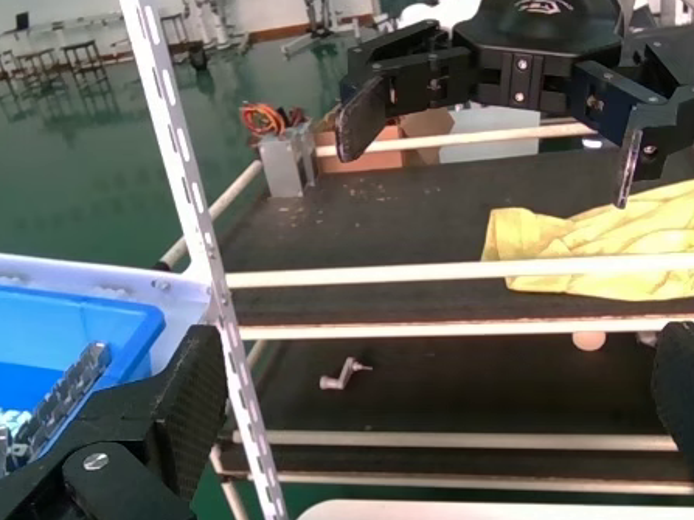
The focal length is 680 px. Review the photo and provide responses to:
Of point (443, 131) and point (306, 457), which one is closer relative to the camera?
point (306, 457)

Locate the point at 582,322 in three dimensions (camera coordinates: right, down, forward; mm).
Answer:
(399, 104, 1108)

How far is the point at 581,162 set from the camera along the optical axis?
1611mm

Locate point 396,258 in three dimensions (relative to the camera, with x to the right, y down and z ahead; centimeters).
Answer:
(10.1, -0.2, 134.2)

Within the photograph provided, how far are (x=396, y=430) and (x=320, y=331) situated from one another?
0.370 m

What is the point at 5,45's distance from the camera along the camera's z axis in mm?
6401

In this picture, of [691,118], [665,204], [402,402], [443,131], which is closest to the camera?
[691,118]

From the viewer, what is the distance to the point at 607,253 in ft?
3.767

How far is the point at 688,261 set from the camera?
1037mm

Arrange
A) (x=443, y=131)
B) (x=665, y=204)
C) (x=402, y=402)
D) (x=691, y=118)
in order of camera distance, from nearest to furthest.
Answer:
(x=691, y=118), (x=665, y=204), (x=402, y=402), (x=443, y=131)

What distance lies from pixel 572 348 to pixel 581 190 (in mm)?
403

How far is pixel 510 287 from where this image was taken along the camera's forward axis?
1.190 meters

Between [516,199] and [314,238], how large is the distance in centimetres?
45.3

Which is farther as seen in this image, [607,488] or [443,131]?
[443,131]

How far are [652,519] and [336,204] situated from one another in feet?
3.546

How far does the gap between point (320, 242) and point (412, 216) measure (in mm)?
211

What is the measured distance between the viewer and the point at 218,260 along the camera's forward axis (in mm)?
668

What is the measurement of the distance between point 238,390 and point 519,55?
0.532 meters

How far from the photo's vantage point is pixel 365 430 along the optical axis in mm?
1463

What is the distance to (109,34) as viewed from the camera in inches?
245.14

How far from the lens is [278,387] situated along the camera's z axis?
1.648m

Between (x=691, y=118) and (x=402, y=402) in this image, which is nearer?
(x=691, y=118)

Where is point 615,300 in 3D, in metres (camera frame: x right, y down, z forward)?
(0.459, 0.068, 1.118)
